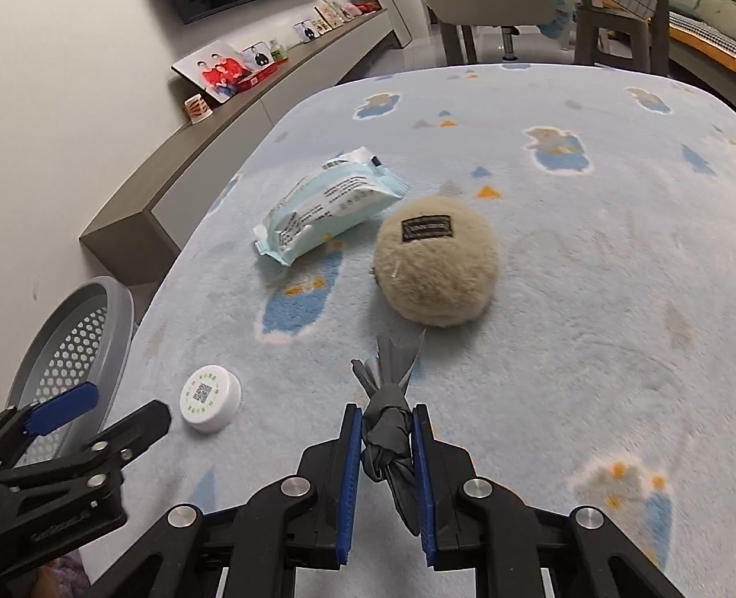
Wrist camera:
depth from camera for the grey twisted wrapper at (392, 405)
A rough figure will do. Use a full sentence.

The photo places the grey twisted wrapper at (392, 405) at a depth of 116 millimetres.

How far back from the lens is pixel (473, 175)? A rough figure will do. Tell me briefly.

Pixel (473, 175) appears at a camera distance of 265 millimetres.

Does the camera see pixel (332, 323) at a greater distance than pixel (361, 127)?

No.

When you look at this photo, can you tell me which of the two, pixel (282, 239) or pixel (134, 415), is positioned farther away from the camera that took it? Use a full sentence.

Ranking pixel (282, 239) and pixel (134, 415) by depth, the farther comes out as pixel (282, 239).

